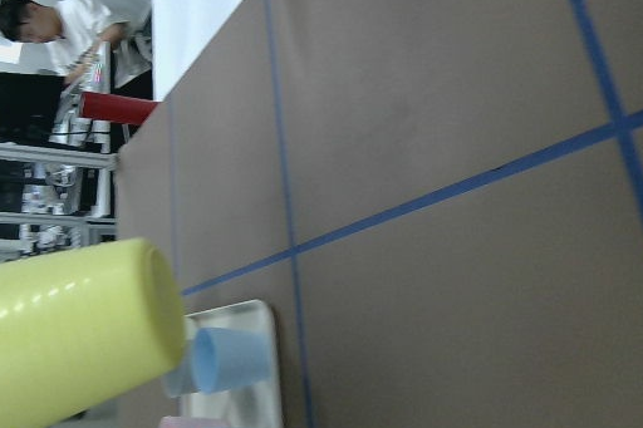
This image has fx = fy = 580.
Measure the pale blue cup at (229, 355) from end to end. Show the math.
Physical size ≈ 9.7 cm
Edges: (192, 363), (268, 348)
Size in the image = sqrt((268 - 192)^2 + (363 - 348)^2) = 77 px
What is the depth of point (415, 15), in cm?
53.6
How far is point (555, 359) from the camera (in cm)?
38.4
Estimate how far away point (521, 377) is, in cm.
40.5
